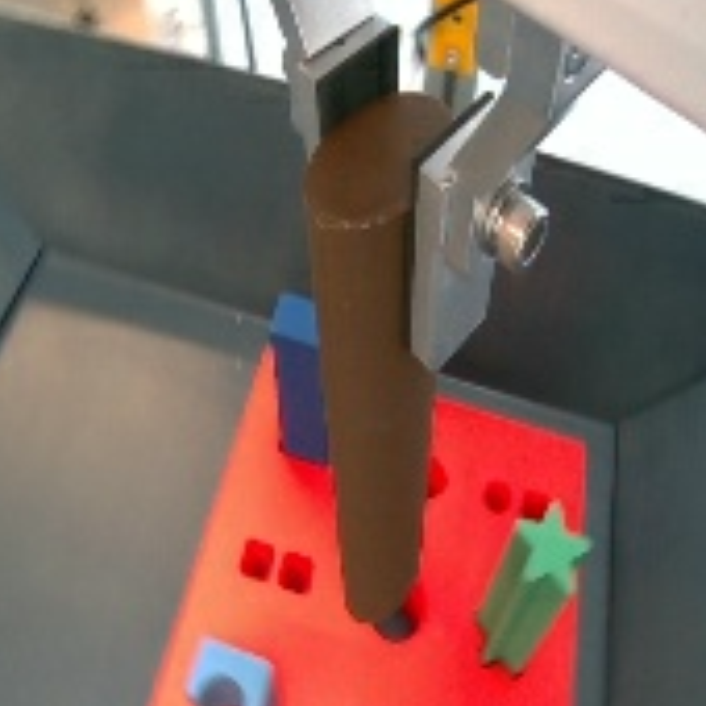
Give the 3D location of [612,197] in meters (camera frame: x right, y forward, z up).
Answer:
(0.168, 0.420, 0.075)

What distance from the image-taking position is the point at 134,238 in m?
0.528

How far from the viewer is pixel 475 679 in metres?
0.367

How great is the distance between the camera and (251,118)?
1.492ft

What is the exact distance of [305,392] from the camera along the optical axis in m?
0.376

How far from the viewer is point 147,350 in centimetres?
51.9

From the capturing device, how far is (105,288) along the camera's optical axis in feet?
1.789

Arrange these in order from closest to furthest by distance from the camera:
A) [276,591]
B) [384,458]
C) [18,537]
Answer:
1. [384,458]
2. [276,591]
3. [18,537]

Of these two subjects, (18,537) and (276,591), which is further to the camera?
(18,537)

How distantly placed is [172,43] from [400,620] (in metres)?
0.365

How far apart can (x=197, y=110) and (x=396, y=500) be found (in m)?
0.340

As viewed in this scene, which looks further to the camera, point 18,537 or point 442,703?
point 18,537

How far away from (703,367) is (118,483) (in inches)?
16.83

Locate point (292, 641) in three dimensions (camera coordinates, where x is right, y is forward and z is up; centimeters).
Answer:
(-3.5, 37.3, -12.7)

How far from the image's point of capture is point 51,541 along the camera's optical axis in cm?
44.7

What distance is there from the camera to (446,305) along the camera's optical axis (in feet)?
0.442

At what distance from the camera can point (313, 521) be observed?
1.339ft

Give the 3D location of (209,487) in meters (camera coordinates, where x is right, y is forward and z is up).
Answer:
(-0.104, 0.469, -0.074)

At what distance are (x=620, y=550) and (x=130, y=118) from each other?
42.1 cm

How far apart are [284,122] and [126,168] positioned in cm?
13.3

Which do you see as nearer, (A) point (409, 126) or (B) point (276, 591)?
(A) point (409, 126)

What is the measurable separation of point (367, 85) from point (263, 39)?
1.272 ft

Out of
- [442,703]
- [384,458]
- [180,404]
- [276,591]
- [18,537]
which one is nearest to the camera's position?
[384,458]
